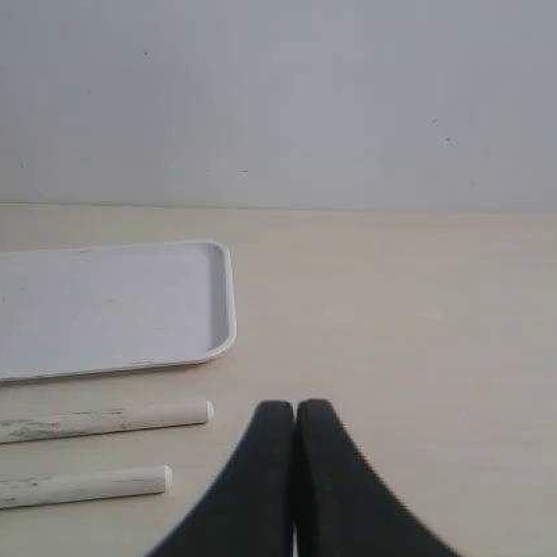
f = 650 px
How far are you from the sticks at (42, 426)? Measure from the fingertips. Report lengths in meters. No need to be exact. Number only. Answer: 0.34
